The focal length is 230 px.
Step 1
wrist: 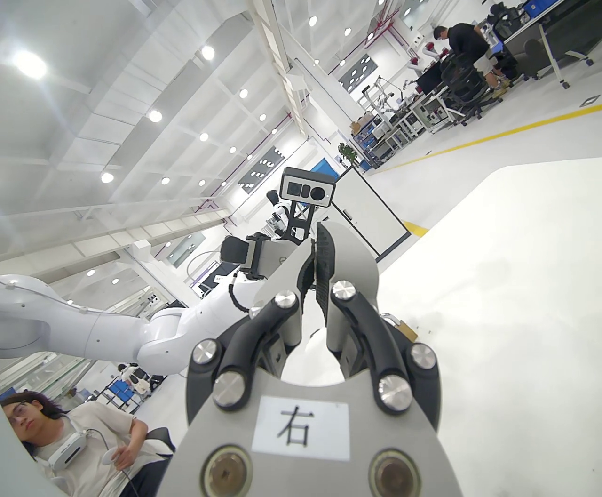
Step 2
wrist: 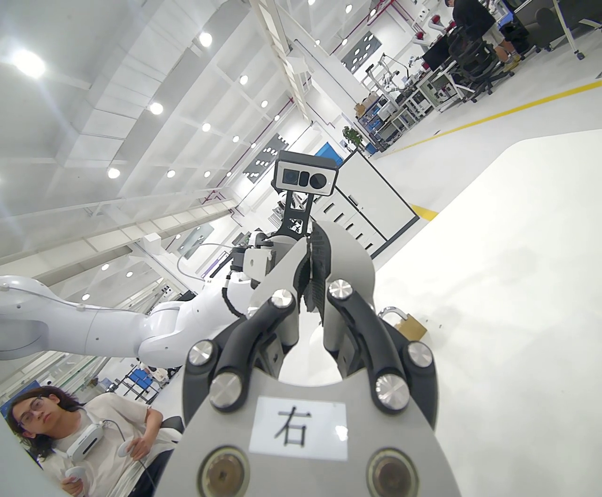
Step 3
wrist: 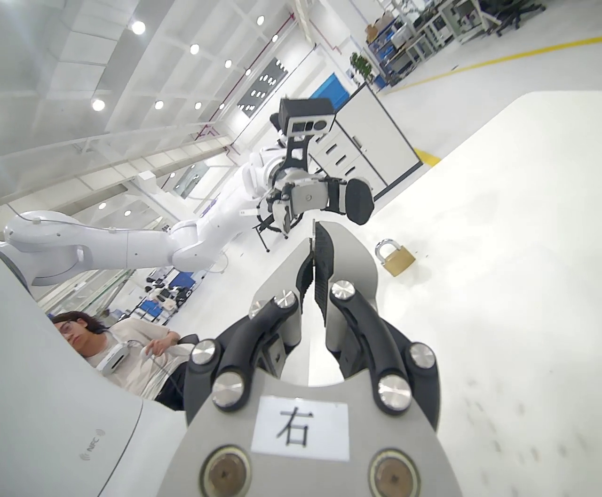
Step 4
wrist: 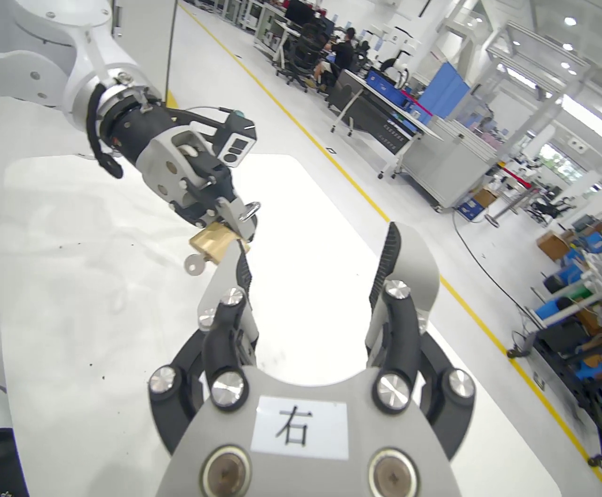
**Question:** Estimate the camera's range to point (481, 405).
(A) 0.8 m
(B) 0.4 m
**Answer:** B

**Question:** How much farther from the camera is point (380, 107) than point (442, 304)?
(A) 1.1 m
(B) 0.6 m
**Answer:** A

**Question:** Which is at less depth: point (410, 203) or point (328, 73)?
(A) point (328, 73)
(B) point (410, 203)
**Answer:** B

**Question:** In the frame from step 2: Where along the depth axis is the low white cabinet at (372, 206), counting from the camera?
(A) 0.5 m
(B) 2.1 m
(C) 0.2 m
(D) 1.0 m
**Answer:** B

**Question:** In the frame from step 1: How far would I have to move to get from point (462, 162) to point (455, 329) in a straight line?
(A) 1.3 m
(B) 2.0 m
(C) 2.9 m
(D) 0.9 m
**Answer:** C

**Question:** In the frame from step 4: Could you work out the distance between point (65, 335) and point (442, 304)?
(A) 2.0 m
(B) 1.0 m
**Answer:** A

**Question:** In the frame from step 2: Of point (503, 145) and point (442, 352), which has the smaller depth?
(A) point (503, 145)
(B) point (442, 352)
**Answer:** B

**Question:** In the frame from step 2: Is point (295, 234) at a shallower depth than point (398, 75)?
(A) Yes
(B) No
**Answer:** A

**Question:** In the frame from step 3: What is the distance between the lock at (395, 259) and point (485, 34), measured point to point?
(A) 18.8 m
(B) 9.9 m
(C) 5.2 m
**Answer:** C

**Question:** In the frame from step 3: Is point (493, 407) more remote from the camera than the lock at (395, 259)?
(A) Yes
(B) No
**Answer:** B

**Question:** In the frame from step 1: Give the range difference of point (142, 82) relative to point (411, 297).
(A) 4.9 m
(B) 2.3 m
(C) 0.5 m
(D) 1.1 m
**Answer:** B

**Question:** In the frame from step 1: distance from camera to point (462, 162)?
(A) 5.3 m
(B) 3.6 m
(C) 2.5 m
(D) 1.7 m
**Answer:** C

